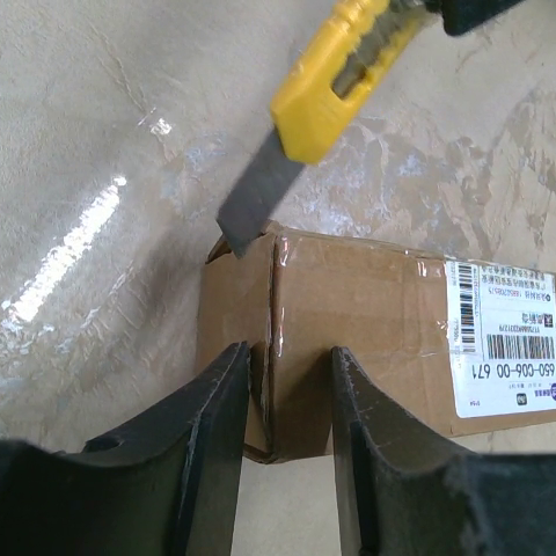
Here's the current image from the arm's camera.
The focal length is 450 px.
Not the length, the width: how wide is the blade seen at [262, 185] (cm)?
Looks like 1.1cm.

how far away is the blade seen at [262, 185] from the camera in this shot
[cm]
Approximately 10.7cm.

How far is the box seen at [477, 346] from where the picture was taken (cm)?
The box seen at [477, 346] sits about 18.8cm away.

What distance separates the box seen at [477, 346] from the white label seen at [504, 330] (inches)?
Around 0.8in, point to point.

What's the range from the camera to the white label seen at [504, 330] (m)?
0.199m or so.

